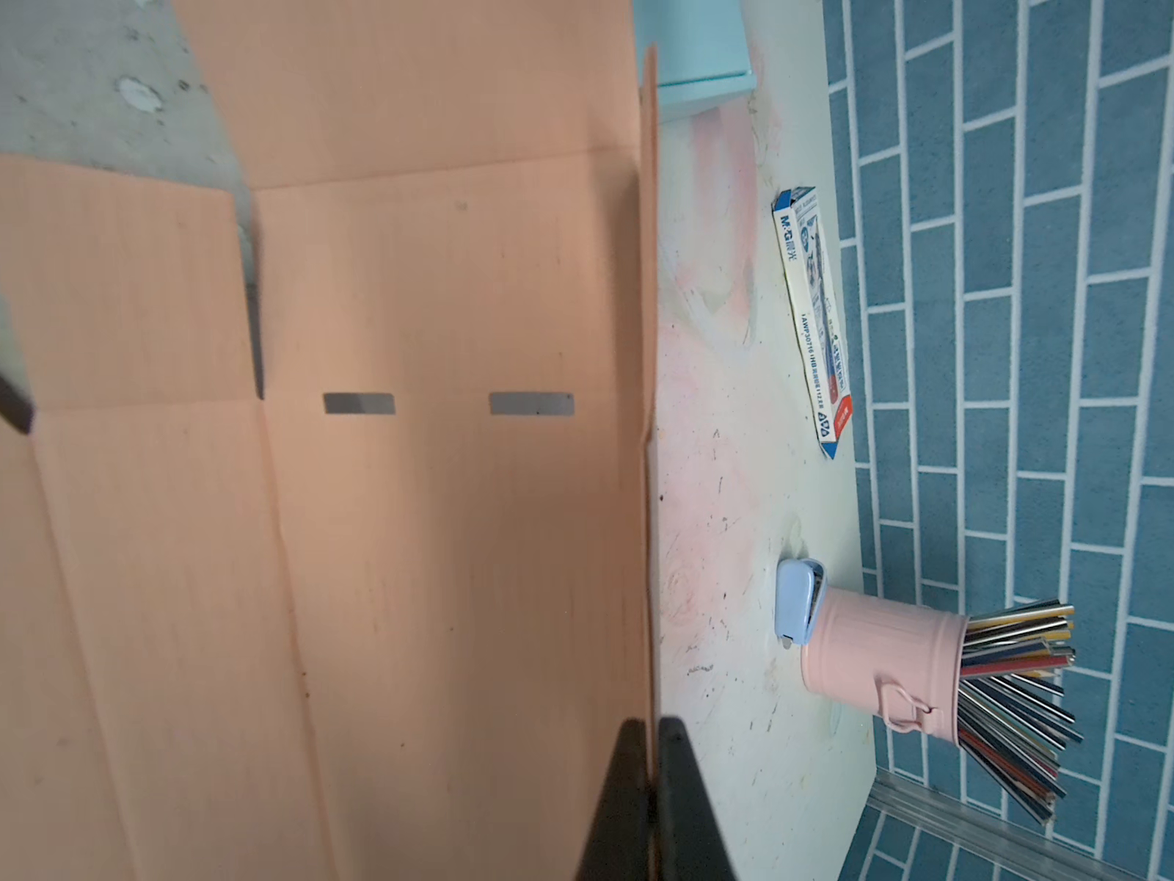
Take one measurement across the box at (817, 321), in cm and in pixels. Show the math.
True size ≈ 19.0 cm
Edge pixels: (792, 189), (840, 437)
Apparent size = √((840 − 792)² + (437 − 189)²) = 253 px
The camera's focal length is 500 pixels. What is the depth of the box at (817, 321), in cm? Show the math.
Distance = focal length × true size ÷ apparent size = 500 × 19.0 ÷ 253 = 37.5 cm
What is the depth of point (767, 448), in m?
0.369
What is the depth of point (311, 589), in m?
0.136
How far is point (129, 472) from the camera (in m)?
0.110
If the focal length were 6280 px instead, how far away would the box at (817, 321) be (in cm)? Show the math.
Distance = focal length × true size ÷ apparent size = 6280 × 19.0 ÷ 253 = 471.6 cm
